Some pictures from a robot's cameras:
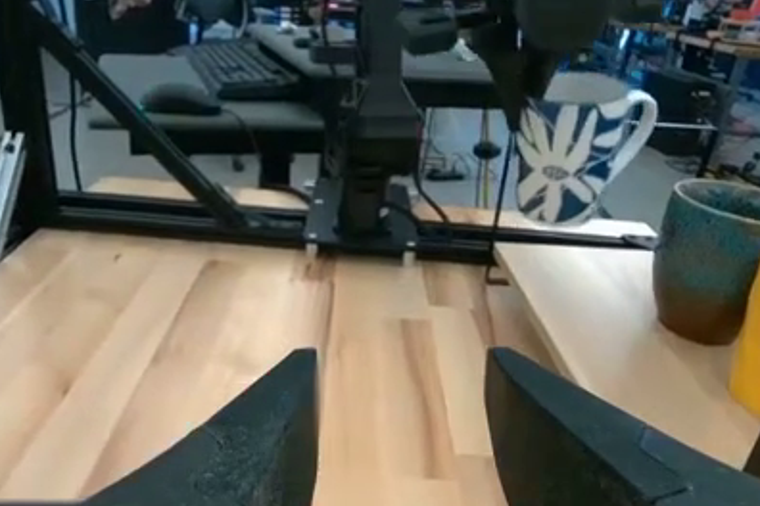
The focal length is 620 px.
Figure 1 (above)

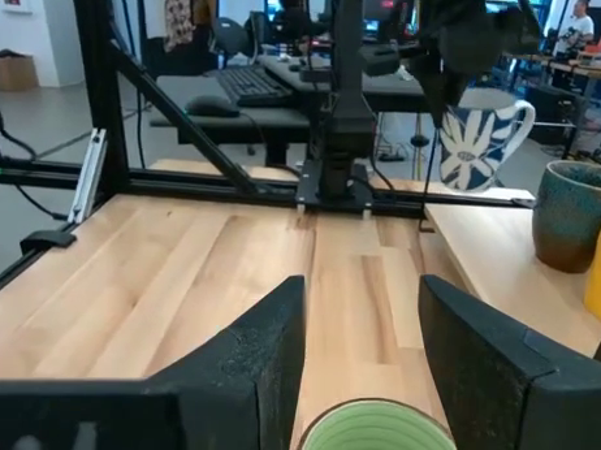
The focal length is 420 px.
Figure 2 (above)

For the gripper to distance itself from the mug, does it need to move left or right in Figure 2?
left
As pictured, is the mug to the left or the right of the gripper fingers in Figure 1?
right
